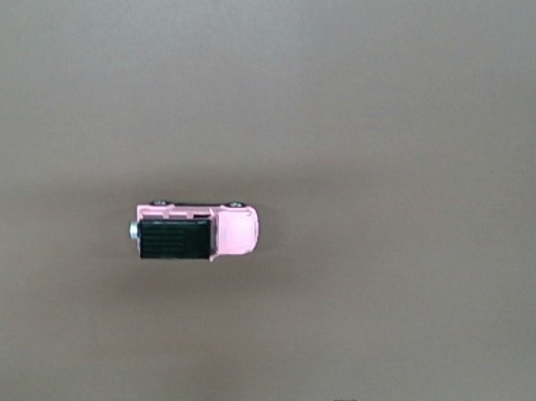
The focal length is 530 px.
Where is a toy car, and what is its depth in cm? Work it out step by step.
Pixel: (170, 229)
Endpoints: (129, 231), (257, 231)
Apparent size = 257 - 129 = 128 px
Physical size ≈ 13.1 cm
Distance = focal length · physical size / apparent size = 530 · 13.1 / 128 = 54.2 cm
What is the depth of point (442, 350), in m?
0.624
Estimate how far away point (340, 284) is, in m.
0.598
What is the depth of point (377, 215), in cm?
57.5
